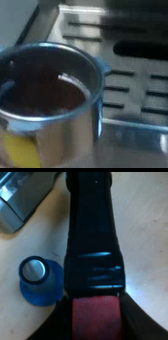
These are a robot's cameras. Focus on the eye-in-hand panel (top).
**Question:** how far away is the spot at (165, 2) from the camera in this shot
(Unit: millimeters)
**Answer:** ~395 mm

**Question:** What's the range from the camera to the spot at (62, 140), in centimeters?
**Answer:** ~21.8 cm

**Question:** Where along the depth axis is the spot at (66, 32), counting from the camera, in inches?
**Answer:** ~15.9 in

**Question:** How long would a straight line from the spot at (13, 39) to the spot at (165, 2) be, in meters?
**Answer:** ~0.129 m

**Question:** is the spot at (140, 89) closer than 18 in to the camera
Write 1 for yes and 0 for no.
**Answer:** 1

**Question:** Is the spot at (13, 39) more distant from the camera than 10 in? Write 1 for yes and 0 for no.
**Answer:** 1

